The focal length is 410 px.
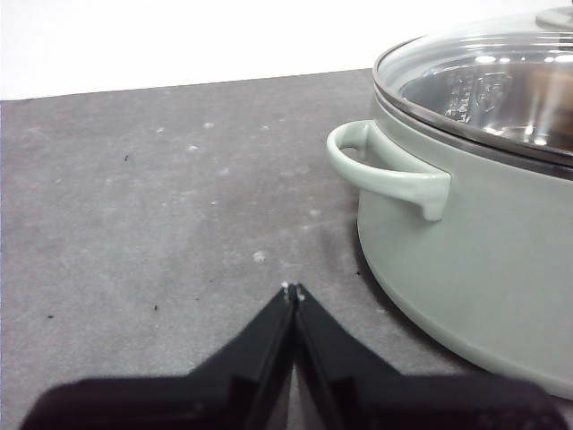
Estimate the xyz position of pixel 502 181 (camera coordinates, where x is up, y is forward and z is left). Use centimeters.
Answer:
(1.4, 16.2, -8.3)

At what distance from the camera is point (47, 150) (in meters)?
0.51

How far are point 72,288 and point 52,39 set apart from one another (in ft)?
1.70

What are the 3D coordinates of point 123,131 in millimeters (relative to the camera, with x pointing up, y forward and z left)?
(113, 546, 228)

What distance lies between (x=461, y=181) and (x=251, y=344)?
125 mm

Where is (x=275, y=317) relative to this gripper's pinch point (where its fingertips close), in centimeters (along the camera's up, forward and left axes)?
(0.1, -2.8, 0.5)

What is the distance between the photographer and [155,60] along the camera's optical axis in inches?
26.80

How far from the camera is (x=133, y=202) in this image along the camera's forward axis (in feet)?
1.31

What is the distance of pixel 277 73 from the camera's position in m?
0.72

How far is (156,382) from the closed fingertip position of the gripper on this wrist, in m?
0.08

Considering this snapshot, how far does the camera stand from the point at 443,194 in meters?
0.18

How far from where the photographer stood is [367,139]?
0.23m

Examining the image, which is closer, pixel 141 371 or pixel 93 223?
pixel 141 371

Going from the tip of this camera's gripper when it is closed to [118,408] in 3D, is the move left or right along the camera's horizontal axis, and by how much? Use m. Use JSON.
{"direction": "left", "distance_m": 0.022}

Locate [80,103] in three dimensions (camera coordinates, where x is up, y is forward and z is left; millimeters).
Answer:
(177, 647, 337)

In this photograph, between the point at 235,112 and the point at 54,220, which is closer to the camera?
the point at 54,220

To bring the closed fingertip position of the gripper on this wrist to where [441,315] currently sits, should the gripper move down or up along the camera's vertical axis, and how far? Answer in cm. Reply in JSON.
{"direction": "down", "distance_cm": 2.7}

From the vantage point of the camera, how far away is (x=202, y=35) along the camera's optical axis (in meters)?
0.67

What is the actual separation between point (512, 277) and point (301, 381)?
11.6 cm

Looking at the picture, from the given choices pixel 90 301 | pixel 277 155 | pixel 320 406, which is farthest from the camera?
pixel 277 155

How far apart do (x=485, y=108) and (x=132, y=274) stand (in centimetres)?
30.2

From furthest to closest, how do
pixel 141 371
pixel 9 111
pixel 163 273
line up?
pixel 9 111
pixel 163 273
pixel 141 371

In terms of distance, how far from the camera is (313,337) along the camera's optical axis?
0.309 feet

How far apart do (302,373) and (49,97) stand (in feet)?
2.43

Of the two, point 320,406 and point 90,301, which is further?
point 90,301

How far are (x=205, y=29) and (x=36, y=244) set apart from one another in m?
0.46

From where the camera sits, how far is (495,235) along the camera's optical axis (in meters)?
0.17
